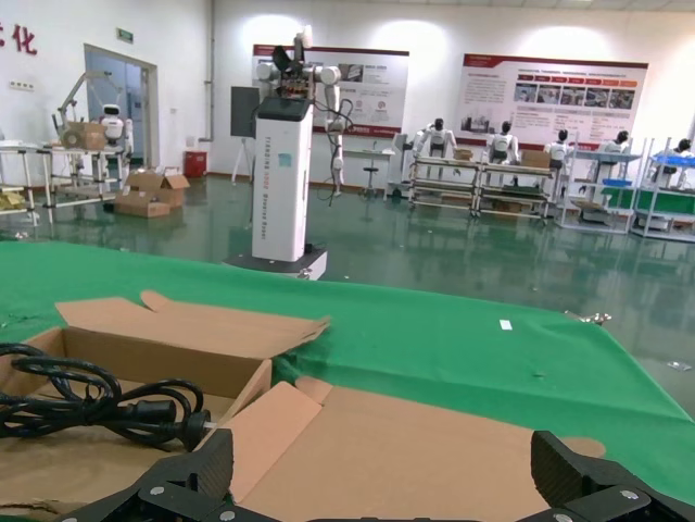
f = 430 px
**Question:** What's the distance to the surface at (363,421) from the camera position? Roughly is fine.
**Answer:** 0.4m

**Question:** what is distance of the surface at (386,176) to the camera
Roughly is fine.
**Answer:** 6.4m

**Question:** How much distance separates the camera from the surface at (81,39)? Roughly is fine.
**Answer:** 4.9m

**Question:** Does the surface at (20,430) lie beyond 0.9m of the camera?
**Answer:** no

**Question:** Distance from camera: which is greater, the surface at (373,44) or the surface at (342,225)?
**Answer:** the surface at (373,44)

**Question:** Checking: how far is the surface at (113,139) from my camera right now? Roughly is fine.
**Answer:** 4.9m

